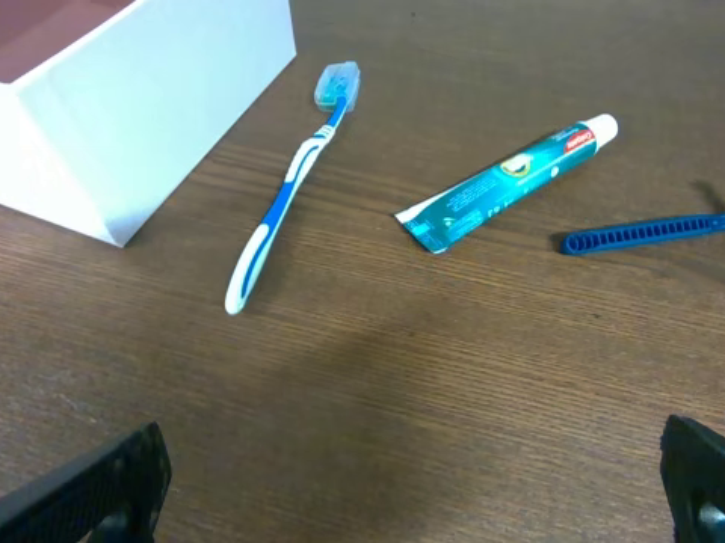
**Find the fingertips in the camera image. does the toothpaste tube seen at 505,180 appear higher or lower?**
Higher.

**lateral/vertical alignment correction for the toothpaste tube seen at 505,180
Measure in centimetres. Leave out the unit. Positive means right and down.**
5.4, -0.6

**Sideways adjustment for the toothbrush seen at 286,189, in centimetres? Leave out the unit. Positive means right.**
-6.2

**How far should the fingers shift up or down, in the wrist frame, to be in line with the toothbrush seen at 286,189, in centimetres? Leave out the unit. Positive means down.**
-0.2

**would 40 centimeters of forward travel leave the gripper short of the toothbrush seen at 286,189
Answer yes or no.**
No.

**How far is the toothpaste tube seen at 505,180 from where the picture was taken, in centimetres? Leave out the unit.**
26.3

